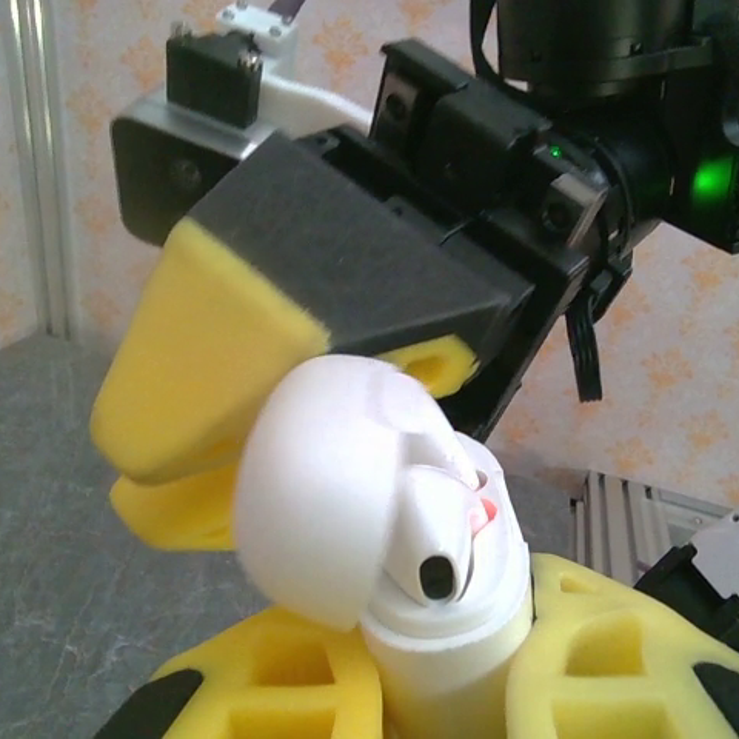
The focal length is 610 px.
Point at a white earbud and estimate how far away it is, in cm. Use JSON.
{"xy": [434, 567], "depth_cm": 6.2}
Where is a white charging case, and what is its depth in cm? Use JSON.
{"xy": [417, 647], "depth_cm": 6.1}
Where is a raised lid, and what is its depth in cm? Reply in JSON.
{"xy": [317, 462], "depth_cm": 6.2}
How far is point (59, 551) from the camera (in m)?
0.49
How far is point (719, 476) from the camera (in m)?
0.73
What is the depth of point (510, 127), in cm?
12.1
